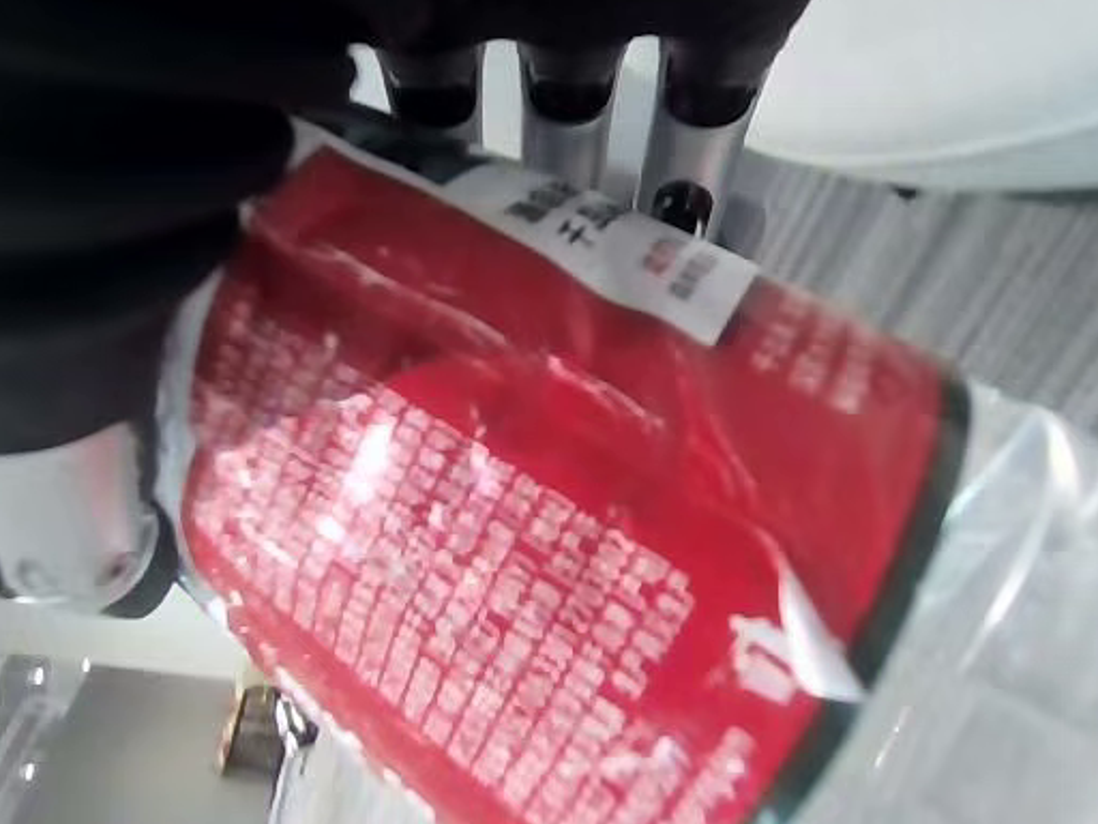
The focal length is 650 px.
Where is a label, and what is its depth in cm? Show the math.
Position in the image: (577, 539)
Opposite edges: (197, 357), (863, 690)
Apparent size = √((863 − 197)² + (690 − 357)²) = 745 px
Actual size ≈ 7.4 cm
Distance from the camera = focal length × actual size ÷ apparent size = 650 × 7.4 ÷ 745 = 6.5 cm
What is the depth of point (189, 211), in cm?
5.5
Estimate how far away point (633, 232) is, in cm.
7.6
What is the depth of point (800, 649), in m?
0.06
